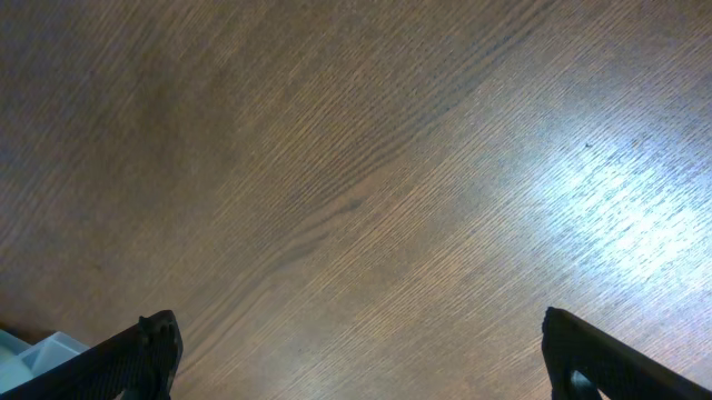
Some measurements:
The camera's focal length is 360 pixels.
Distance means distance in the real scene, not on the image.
Input: Say how far point (600, 317) is from point (157, 57).
Output: 14.8 inches
Input: Tell me if point (132, 371) is beyond 2 inches from the camera.
Output: yes
Input: From point (45, 248), how far is point (696, 213)?
Output: 19.4 inches
Input: Estimate how far from the lens point (696, 213) is.
Output: 9.8 inches
Input: So how far away from us is point (473, 266) in this picture?
Output: 10.6 inches
